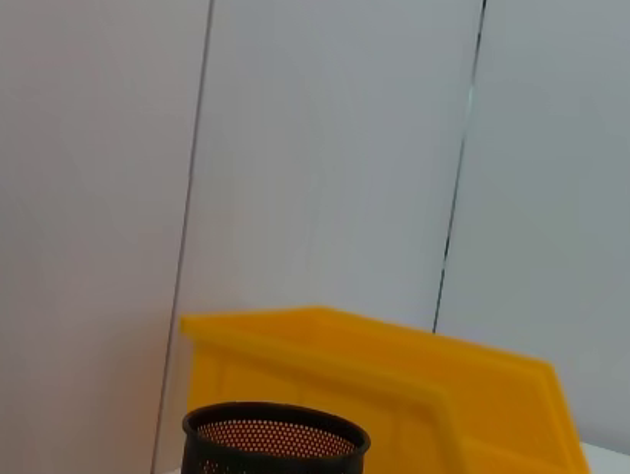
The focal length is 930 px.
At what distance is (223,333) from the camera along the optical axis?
0.54m

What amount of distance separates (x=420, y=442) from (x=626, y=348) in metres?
0.48

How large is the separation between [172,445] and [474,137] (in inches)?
18.30

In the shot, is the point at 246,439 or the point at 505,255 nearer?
the point at 246,439

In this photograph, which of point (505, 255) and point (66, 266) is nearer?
point (66, 266)

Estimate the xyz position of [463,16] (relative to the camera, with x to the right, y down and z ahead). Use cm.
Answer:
(14.5, -21.5, 90.7)

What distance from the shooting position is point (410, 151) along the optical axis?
858 mm

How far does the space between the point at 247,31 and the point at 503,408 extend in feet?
0.99

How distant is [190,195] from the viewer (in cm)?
61.4

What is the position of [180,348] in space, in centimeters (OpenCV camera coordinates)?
(-9.0, 7.5, 63.0)

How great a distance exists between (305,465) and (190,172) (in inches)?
11.10

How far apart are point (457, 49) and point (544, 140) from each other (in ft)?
0.41

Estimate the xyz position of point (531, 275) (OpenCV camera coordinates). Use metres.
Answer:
(0.215, 0.038, 0.917)

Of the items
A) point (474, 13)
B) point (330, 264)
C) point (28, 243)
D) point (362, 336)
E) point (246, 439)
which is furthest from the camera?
point (474, 13)

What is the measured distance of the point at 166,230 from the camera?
602mm

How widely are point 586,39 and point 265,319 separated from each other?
1.534ft

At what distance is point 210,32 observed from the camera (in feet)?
2.00

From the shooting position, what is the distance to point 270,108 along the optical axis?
2.203 feet

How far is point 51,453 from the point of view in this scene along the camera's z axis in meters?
0.55

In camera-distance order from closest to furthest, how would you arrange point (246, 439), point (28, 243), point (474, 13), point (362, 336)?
point (246, 439), point (28, 243), point (362, 336), point (474, 13)

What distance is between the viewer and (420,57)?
846mm

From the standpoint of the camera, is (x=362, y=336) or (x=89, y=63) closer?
(x=89, y=63)

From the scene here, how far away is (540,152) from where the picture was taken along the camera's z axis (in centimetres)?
91.2
